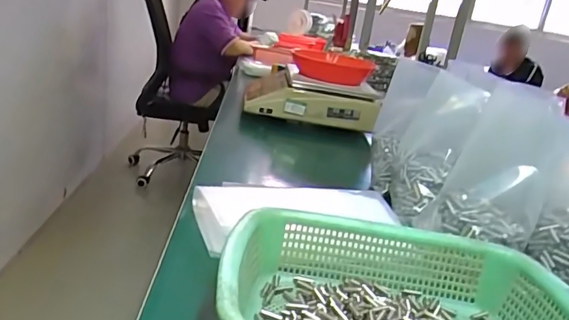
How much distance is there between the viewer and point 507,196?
58.2 centimetres

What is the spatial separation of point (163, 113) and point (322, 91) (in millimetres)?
1741

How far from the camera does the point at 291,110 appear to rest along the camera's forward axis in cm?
111.9

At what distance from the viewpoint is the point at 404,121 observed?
31.44 inches

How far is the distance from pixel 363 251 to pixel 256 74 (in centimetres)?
132.6

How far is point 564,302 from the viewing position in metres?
0.409

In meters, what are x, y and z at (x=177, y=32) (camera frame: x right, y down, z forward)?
(-0.596, -0.705, 2.624)

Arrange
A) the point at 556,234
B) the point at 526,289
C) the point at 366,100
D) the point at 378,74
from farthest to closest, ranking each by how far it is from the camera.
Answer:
1. the point at 378,74
2. the point at 366,100
3. the point at 556,234
4. the point at 526,289

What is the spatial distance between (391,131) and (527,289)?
42.3cm

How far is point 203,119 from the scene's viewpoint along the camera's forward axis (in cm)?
268.6

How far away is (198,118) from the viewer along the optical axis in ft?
8.699

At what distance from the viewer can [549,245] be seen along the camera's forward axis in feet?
1.790

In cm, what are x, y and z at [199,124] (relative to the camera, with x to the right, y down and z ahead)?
(-49.2, -20.5, 272.9)

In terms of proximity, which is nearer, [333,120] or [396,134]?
[396,134]

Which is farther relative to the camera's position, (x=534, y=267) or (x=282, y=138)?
(x=282, y=138)

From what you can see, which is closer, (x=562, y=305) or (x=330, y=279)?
(x=562, y=305)

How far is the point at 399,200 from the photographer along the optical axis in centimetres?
71.2

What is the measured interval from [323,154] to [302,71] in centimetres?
21.7

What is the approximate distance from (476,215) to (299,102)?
61.5cm

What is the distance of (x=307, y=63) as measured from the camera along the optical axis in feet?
3.861

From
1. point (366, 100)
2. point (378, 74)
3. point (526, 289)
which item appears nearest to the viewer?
point (526, 289)

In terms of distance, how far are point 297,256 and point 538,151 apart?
312mm

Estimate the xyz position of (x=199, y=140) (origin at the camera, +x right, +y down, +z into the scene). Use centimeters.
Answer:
(-51.1, -11.6, 283.6)
